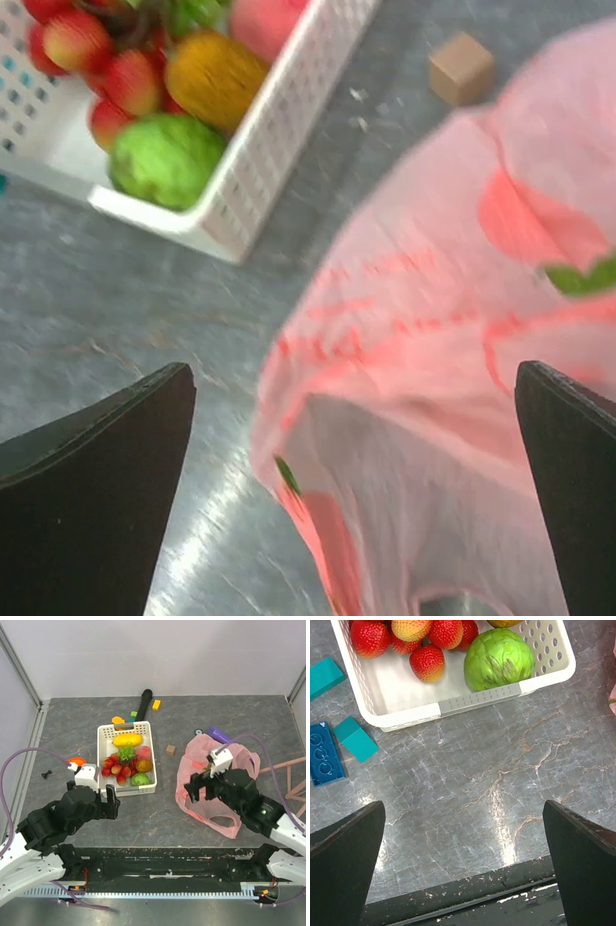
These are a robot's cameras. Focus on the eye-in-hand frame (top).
In the left-right direction, the bag at [615, 296] is displaced from the claw by 0.097 m right.
Measured along the approach axis, the fingertips are short of the bag at [615, 296] by 0.053 m.
